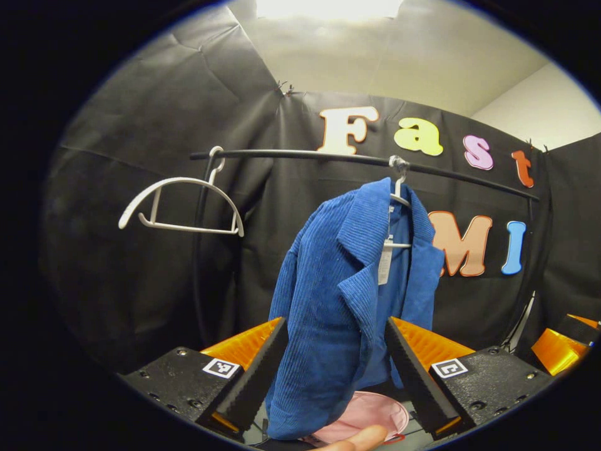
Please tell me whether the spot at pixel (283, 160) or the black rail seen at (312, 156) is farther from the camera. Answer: the spot at pixel (283, 160)
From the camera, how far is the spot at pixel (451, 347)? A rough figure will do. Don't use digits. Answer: three inches
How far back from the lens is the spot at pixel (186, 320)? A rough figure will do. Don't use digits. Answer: seventeen inches
